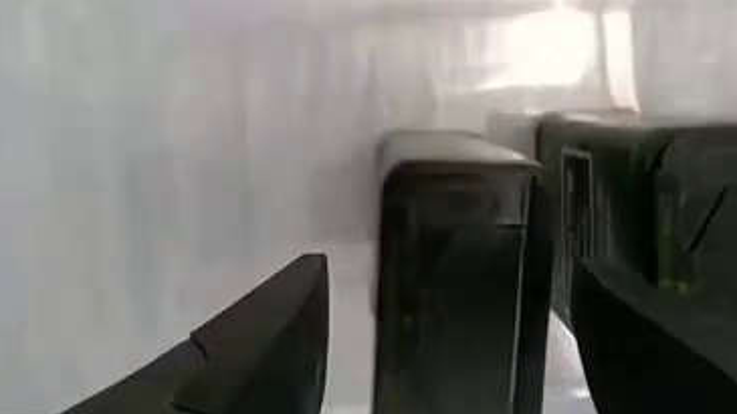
**Question:** Current distance from fingertips to the dark tin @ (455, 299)?
**Answer:** 0.4 centimeters

